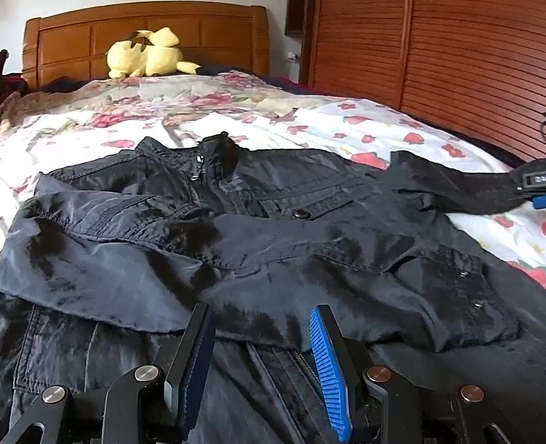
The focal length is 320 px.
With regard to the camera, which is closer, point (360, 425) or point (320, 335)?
point (360, 425)

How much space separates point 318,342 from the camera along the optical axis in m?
0.101

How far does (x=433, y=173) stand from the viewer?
0.362 meters

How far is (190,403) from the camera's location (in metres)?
0.071

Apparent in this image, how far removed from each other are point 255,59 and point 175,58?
467 millimetres

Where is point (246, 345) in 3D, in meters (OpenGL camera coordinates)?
(-0.015, -0.070, -0.176)

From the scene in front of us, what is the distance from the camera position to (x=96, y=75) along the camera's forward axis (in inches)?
51.43

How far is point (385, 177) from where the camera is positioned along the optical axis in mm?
358

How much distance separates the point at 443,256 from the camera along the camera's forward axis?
0.759ft

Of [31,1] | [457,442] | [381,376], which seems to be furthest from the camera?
[31,1]

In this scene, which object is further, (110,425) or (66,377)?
(66,377)

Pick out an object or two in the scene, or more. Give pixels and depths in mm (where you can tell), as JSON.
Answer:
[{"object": "slatted wooden wardrobe", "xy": [471, 10]}, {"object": "wooden headboard", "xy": [145, 17], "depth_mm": 1296}, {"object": "yellow plush toy", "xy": [149, 59]}, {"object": "floral bed sheet", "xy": [74, 134]}, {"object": "large black jacket", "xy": [244, 243]}]

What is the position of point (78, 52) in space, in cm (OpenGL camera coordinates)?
(-94.6, 85.5, -123.6)

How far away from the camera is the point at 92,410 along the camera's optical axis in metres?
0.061

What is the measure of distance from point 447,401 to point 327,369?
3.7cm

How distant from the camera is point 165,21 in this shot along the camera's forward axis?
133.8 cm

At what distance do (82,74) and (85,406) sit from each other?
66.68 inches

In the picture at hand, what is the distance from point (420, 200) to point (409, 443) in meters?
0.301
